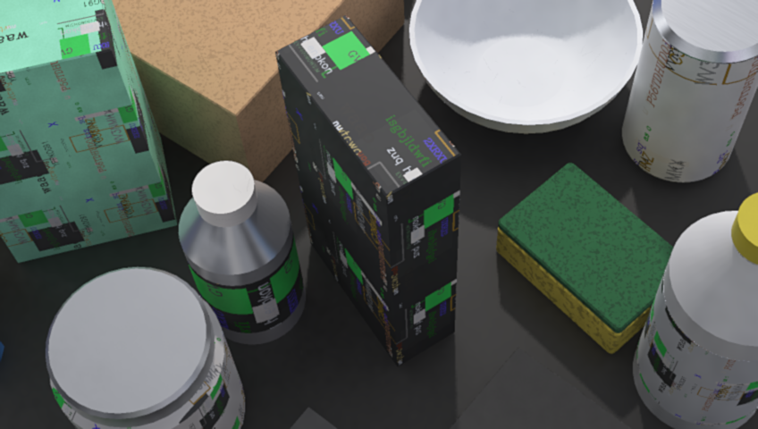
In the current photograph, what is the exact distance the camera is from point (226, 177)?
1.849 ft

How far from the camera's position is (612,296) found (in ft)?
2.032

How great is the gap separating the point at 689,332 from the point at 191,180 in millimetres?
319

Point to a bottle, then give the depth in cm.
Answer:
(242, 254), 57.3 cm

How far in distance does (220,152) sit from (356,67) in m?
0.190

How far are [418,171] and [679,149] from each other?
22.9 centimetres

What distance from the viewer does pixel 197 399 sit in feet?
1.796

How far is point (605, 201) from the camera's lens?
649 millimetres

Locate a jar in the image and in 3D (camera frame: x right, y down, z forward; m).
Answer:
(142,356), at (-0.110, 0.066, 0.541)

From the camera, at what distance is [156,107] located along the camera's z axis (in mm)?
697

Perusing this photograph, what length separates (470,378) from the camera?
24.96 inches

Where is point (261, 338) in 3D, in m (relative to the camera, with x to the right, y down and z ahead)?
(-0.065, 0.069, 0.644)

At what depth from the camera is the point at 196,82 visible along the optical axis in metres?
0.647

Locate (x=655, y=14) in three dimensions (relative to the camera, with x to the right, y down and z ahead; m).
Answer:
(0.144, -0.104, 0.606)

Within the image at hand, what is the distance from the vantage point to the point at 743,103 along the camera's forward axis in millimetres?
630

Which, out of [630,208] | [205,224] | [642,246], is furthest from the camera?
[630,208]

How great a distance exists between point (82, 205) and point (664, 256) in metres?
0.322

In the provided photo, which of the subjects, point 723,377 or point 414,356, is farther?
point 414,356

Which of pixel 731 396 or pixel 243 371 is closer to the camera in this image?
pixel 731 396
